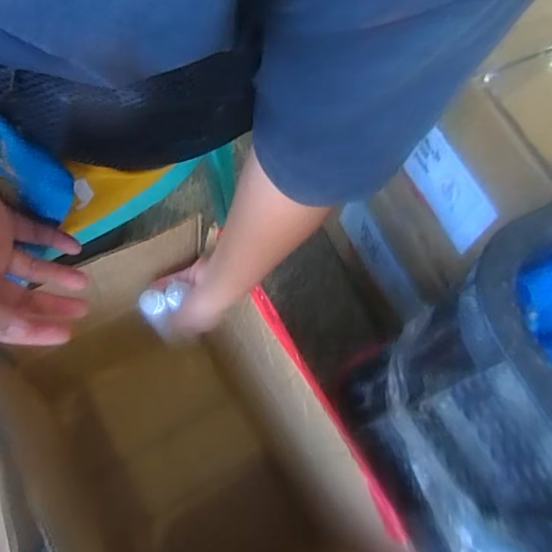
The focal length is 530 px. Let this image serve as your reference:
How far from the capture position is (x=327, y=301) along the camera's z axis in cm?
91.0

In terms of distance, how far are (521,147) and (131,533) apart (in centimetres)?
65.0

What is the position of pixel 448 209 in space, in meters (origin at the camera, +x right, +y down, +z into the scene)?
(0.182, -0.074, 0.624)

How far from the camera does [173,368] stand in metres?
0.81

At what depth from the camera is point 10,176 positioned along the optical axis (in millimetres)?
297

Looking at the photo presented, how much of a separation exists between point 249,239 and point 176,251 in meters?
0.17

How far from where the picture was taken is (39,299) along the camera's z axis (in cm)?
34.3

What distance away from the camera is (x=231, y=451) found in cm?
78.4

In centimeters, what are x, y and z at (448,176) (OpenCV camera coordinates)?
(17.6, -10.7, 60.3)

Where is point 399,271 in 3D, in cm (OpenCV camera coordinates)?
(16.0, -0.6, 76.7)

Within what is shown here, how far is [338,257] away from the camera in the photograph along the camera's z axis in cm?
92.6

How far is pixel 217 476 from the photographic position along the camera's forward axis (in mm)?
769

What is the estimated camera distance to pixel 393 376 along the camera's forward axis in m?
0.42

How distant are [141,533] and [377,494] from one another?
15.76 inches

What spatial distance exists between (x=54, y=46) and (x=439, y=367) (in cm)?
29.0

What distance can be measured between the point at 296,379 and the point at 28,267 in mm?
284

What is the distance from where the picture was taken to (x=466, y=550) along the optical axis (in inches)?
13.98
